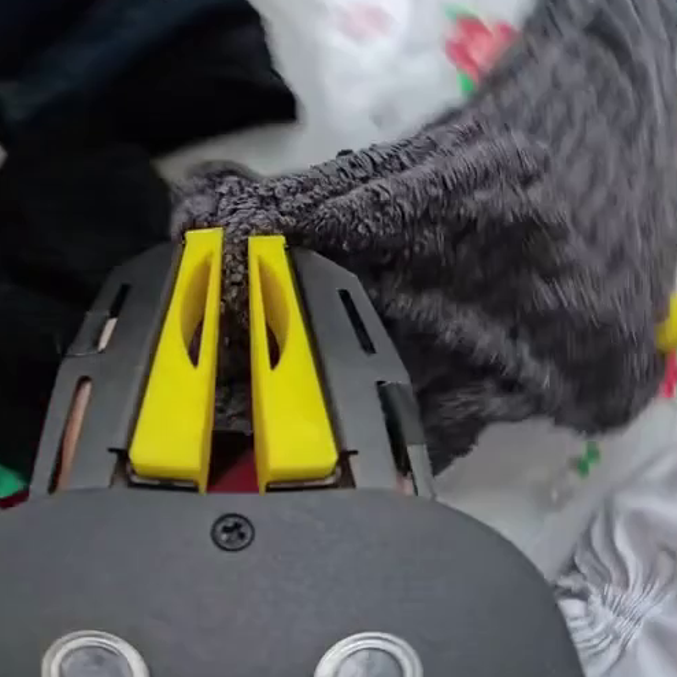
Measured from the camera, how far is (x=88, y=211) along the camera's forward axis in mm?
231

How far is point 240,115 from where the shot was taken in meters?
0.32

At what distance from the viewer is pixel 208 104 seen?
0.931 ft

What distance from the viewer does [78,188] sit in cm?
23.0

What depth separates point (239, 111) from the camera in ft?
1.02

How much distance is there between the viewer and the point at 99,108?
244 millimetres

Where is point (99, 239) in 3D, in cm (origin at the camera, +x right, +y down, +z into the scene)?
(-17.1, -6.6, 23.4)

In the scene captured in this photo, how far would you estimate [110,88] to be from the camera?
9.21 inches

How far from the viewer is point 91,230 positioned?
0.753 ft

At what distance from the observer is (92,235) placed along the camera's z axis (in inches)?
9.06
